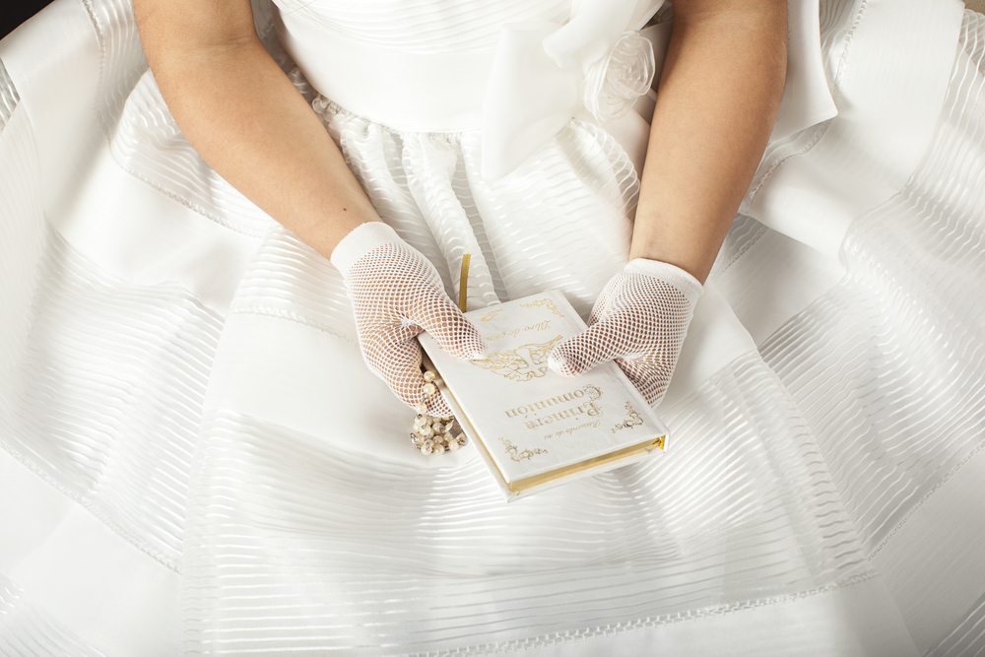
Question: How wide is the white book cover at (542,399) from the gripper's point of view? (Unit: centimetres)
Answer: The breadth of the white book cover at (542,399) is about 9.7 cm.

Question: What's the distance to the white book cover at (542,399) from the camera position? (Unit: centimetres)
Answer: The white book cover at (542,399) has a depth from the camera of 44.8 cm.

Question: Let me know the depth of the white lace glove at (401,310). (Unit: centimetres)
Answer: Relative to the camera, the white lace glove at (401,310) sits at a depth of 48.8 cm.

